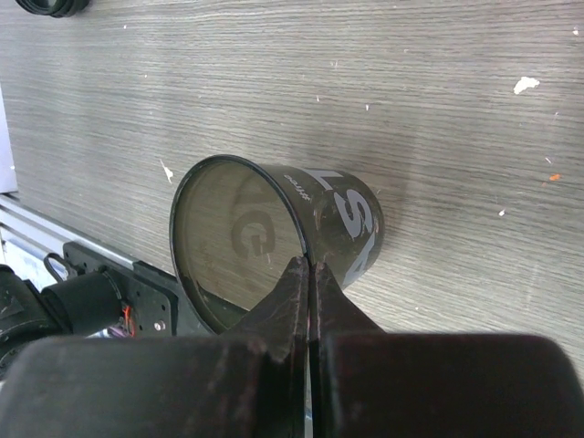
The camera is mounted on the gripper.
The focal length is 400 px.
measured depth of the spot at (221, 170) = 7.1 in
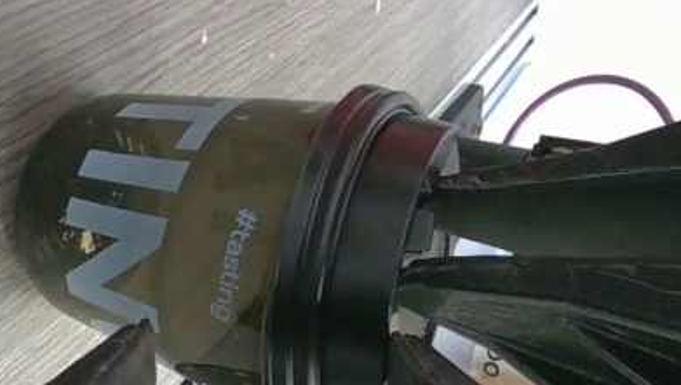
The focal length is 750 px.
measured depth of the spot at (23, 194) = 7.7 in
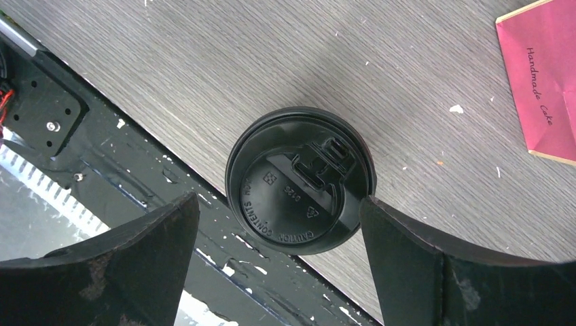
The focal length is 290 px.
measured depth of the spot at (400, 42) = 9.3 in
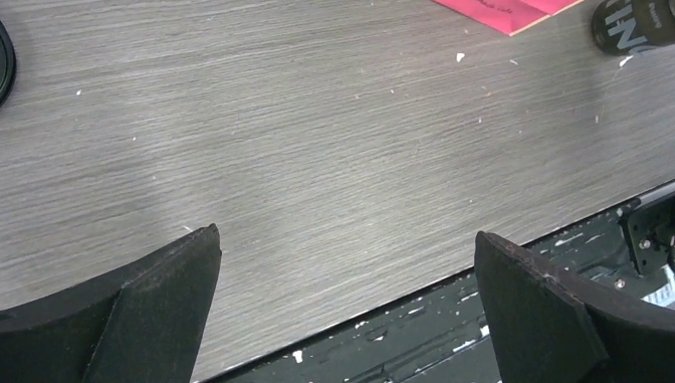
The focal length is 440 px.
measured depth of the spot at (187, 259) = 4.8 in
